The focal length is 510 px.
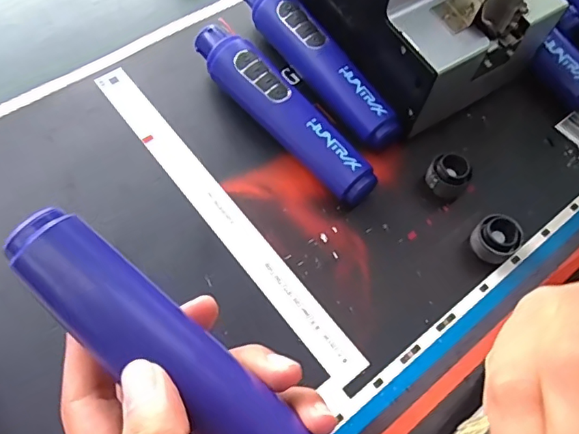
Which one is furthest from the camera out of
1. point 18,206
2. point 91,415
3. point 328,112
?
point 328,112

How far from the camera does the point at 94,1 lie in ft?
1.470

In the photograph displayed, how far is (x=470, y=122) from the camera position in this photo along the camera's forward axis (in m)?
0.399

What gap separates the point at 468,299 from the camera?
0.336 meters

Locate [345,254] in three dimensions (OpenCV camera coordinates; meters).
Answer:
(0.039, 0.026, 0.348)

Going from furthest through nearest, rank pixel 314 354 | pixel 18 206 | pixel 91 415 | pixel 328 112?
pixel 328 112 → pixel 18 206 → pixel 314 354 → pixel 91 415

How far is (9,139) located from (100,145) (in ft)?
0.215

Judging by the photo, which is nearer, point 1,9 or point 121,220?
point 121,220

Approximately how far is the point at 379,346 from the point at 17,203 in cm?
26.1

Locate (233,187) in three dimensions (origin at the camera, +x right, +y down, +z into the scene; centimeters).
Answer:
(-4.0, -2.1, 36.4)

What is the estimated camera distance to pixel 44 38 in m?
0.431

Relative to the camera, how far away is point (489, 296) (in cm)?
33.7

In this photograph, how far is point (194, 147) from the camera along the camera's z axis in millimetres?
375

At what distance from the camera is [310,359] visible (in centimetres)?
31.5

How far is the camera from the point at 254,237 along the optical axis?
347 millimetres

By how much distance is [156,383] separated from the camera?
6.80 inches

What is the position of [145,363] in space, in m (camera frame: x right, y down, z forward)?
(-0.051, 0.051, 0.178)

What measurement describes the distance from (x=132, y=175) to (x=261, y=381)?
0.697 feet

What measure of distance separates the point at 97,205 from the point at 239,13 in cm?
19.8

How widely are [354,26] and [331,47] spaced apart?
3.0cm

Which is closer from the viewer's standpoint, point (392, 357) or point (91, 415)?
point (91, 415)

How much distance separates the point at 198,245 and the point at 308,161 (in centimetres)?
9.6

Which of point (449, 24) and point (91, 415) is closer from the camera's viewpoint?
point (91, 415)
